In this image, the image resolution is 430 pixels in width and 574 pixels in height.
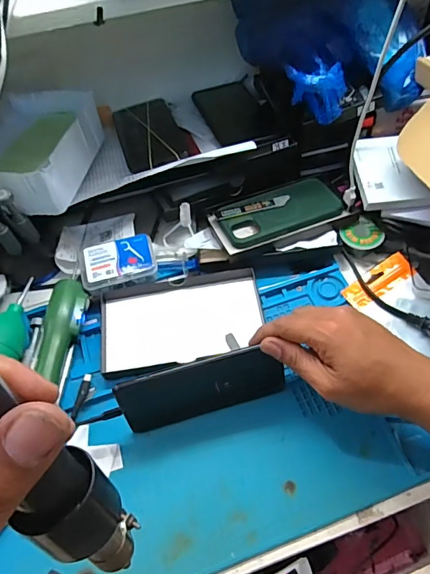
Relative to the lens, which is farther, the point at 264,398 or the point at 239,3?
the point at 239,3

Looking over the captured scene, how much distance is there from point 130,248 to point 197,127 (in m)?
0.20

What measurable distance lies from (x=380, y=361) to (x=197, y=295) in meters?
0.51

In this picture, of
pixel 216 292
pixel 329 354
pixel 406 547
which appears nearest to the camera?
pixel 329 354

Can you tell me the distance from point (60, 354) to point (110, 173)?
0.777 ft

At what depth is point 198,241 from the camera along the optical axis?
1.783 ft

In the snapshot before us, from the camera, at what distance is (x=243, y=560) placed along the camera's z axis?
0.37 m

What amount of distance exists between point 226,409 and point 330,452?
111mm

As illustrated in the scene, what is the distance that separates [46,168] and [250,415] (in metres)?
0.33

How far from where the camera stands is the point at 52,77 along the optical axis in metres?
0.58

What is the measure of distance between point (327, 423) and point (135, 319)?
1.506ft

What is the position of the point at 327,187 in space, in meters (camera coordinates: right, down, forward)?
(0.147, -0.129, 0.569)

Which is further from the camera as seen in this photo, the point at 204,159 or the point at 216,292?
the point at 216,292

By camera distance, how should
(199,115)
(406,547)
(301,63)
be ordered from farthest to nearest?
(199,115) > (301,63) > (406,547)

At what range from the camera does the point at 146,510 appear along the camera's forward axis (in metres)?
0.40

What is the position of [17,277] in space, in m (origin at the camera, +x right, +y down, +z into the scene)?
(-0.236, -0.010, 0.547)

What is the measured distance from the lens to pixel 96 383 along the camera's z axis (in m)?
0.46

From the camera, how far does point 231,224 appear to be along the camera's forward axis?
536mm

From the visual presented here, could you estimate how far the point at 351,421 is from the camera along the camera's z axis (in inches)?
16.75

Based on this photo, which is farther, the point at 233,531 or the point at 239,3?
the point at 239,3

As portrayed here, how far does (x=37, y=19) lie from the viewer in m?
0.38

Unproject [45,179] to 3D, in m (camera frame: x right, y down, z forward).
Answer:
(-0.171, -0.109, 0.464)

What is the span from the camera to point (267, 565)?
370 millimetres
